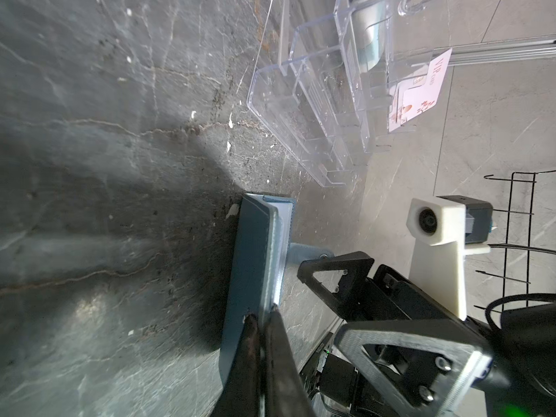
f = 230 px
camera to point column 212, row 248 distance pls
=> Depth: 137 mm.
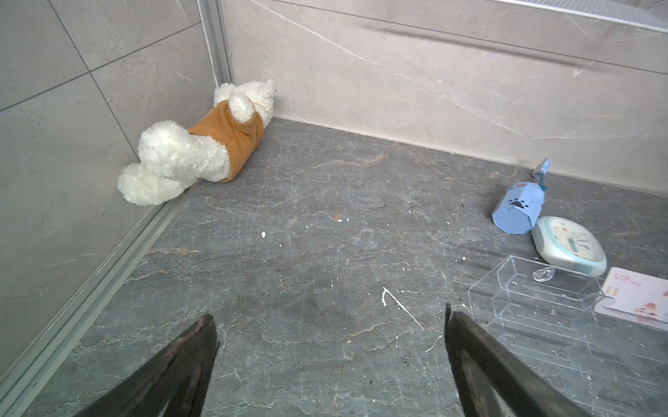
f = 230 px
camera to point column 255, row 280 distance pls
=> Depth: 327 mm.
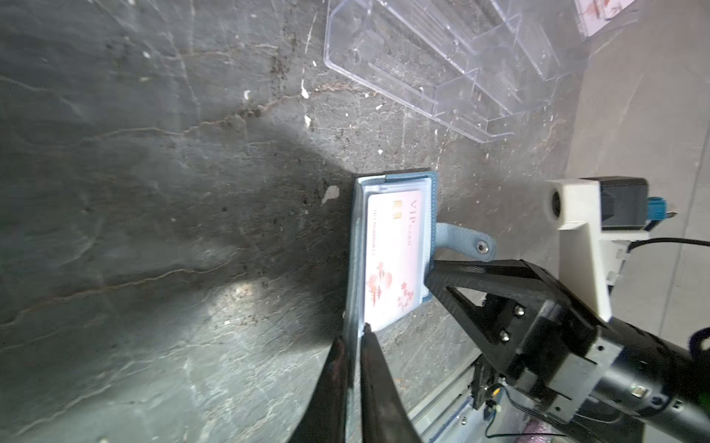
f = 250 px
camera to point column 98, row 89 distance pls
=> Depth: 79 mm.
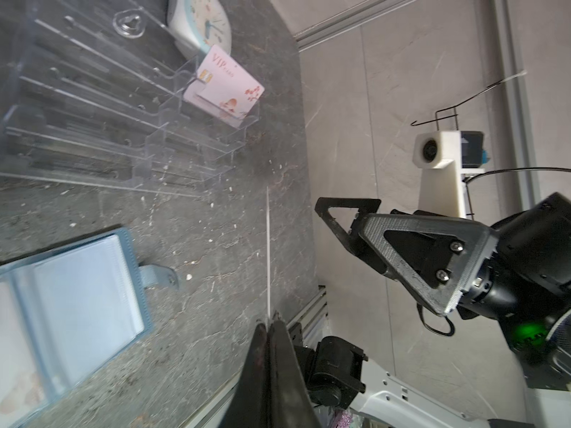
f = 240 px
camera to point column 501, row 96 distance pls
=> Depth: 563 mm.
